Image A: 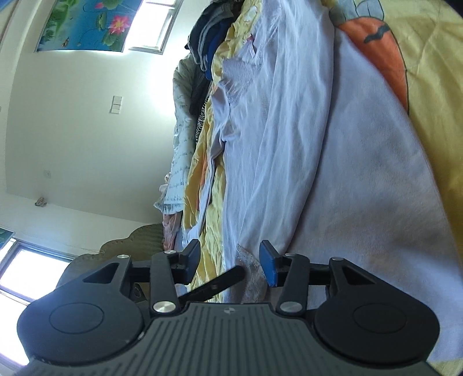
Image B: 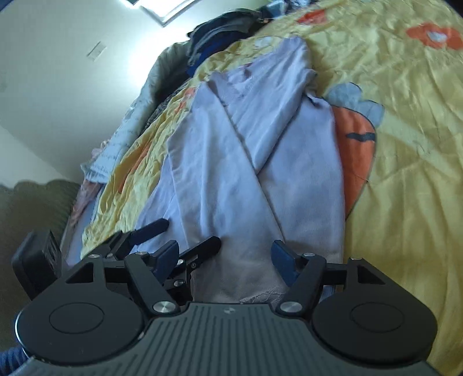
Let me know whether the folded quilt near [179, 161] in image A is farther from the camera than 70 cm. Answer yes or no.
Yes
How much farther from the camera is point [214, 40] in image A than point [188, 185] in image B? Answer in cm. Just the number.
28.4
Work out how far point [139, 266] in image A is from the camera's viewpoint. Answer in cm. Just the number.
8.3
